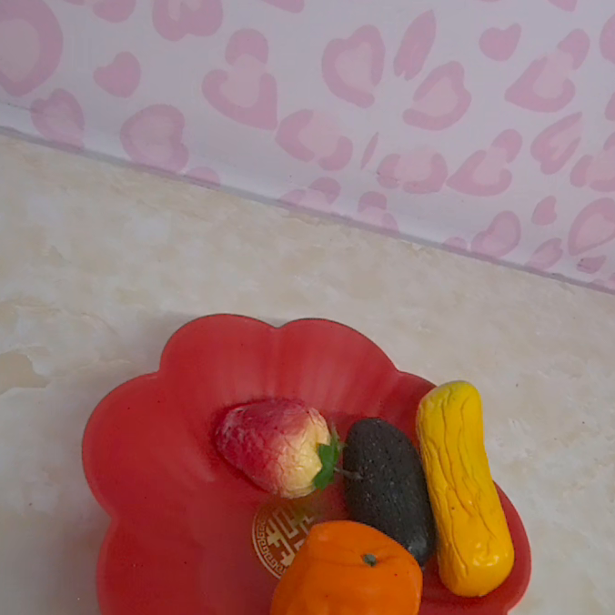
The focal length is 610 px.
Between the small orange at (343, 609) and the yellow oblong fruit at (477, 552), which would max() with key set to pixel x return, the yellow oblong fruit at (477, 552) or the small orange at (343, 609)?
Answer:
the yellow oblong fruit
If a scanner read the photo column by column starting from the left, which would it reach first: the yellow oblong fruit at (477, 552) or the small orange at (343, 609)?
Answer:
the small orange
